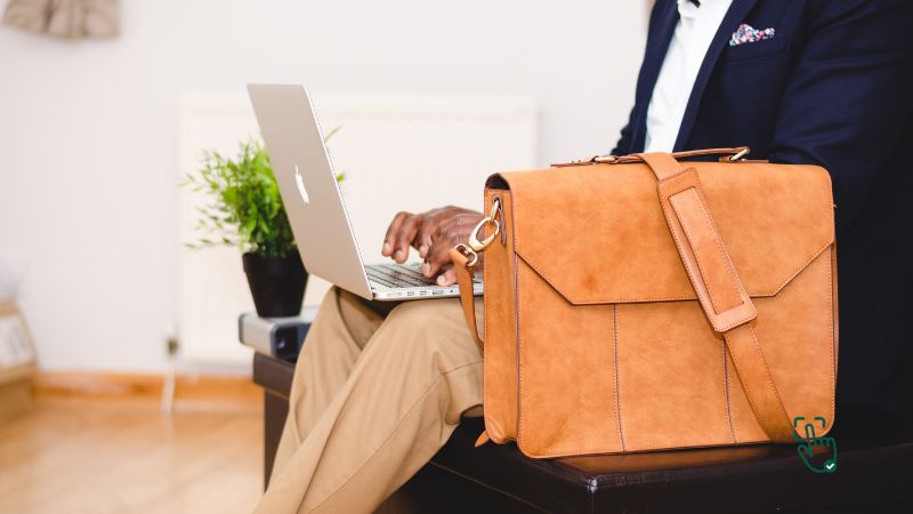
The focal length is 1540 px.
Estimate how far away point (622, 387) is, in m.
1.594
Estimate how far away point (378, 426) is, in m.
1.684
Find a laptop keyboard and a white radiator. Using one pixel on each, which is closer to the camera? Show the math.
Laptop keyboard: at (397, 275), depth ≈ 192.1 cm
White radiator: at (373, 183), depth ≈ 303.1 cm
Depths: 192.1 < 303.1
Closer: laptop keyboard
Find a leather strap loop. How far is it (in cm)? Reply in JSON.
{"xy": [719, 288], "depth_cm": 157.6}
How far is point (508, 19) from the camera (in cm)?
311.8
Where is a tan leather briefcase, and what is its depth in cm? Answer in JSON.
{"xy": [656, 303], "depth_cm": 159.9}
